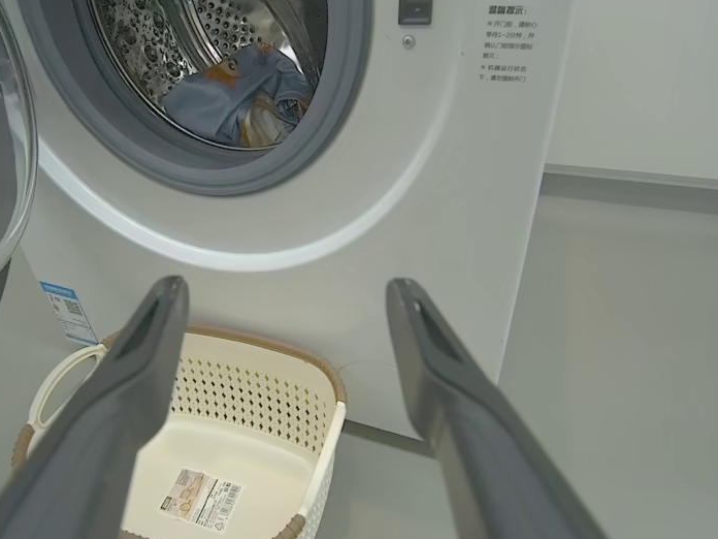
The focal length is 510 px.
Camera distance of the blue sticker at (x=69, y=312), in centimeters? 62.9 cm
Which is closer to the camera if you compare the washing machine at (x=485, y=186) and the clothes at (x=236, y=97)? The washing machine
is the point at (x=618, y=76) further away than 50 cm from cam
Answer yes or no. Yes
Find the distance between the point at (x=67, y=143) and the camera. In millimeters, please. 472 mm
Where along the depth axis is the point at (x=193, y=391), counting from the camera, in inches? 23.4 in
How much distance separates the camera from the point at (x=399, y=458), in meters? 0.591 m
